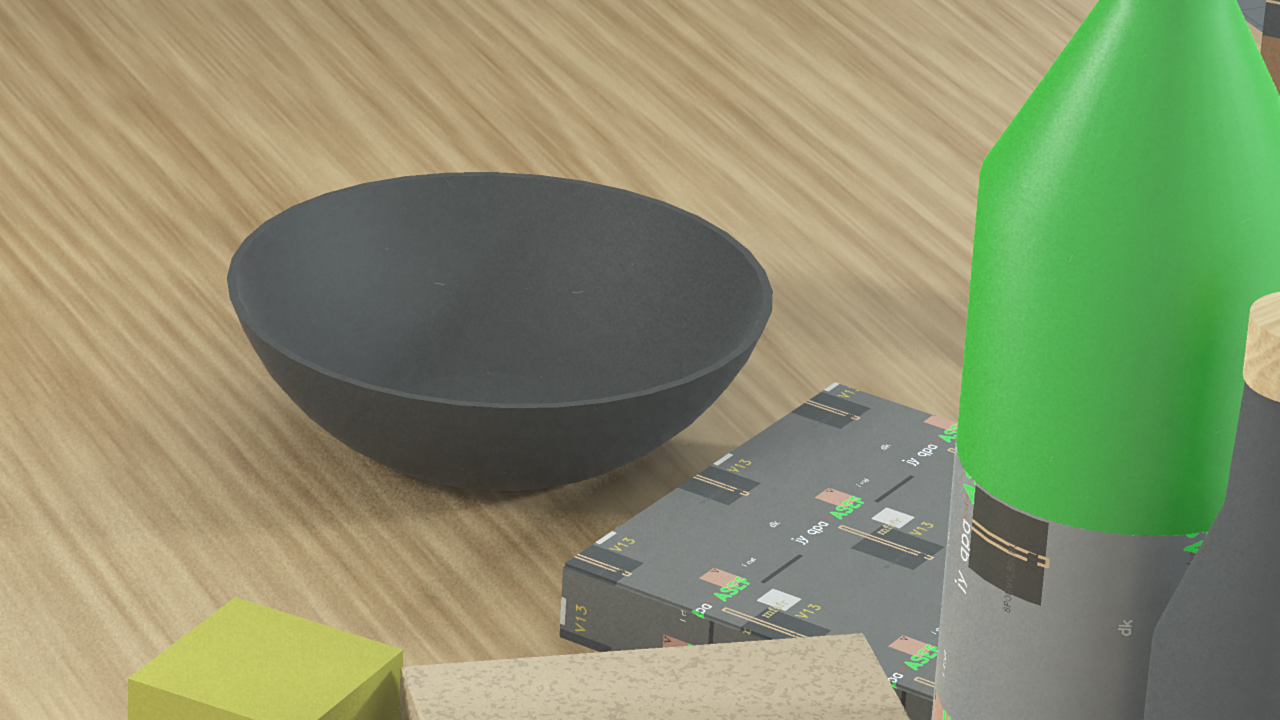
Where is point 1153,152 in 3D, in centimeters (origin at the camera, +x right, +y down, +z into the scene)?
(12.7, -5.1, 127.6)

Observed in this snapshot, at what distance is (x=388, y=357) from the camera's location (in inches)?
67.28

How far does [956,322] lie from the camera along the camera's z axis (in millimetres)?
1774

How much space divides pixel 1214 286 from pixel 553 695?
0.810 ft

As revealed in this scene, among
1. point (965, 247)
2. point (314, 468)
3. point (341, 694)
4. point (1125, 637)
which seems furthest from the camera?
point (965, 247)

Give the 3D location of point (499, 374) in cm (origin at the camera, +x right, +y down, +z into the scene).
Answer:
(-4.7, 0.5, 171.2)

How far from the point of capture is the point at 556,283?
1730mm

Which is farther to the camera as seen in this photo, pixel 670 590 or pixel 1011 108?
pixel 1011 108

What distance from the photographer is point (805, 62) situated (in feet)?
6.476

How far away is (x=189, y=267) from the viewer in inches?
70.19

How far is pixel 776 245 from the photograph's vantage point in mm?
1823

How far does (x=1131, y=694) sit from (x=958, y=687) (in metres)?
0.051

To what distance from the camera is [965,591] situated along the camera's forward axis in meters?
1.346

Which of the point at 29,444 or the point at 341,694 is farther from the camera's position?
the point at 29,444

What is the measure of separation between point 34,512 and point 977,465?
400 millimetres

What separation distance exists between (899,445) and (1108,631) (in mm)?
317

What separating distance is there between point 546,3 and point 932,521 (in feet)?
1.584

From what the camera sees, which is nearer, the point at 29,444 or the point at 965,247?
the point at 29,444

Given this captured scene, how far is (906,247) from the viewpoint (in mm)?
1827

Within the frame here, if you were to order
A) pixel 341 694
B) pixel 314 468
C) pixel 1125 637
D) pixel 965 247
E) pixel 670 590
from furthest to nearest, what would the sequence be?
pixel 965 247, pixel 314 468, pixel 670 590, pixel 341 694, pixel 1125 637

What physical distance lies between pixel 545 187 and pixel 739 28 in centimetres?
28.6

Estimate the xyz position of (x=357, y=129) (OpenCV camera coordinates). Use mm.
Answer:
(-104, -85, 1896)

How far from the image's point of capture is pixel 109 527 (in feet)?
5.285
